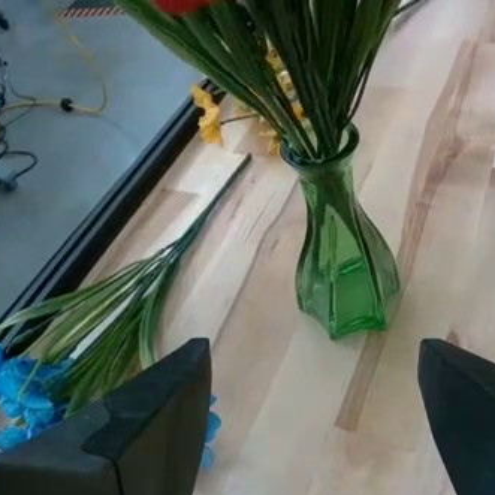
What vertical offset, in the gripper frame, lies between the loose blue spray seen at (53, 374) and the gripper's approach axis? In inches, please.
down: 4.1
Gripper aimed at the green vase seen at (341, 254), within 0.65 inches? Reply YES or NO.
NO
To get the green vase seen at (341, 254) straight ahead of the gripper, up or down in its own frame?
down
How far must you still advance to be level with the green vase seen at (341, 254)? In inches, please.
6.1
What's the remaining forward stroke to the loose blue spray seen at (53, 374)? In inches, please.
6.3
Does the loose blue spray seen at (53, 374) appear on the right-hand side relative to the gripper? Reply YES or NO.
NO
